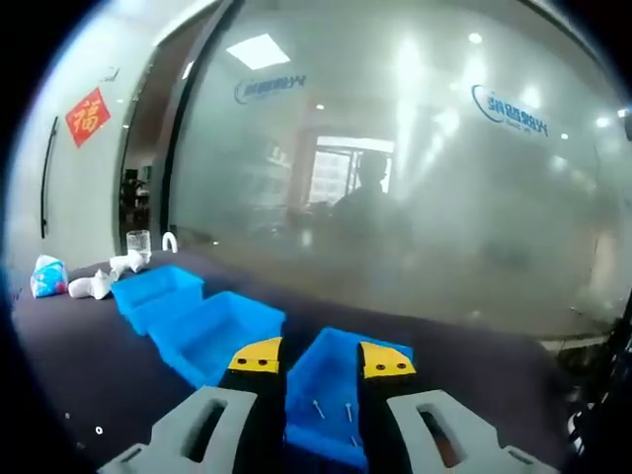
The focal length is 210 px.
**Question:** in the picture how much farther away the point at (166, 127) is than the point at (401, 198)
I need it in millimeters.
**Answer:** about 127 millimetres

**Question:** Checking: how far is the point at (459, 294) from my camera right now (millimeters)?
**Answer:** about 386 millimetres

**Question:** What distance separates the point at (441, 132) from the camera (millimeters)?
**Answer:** about 342 millimetres

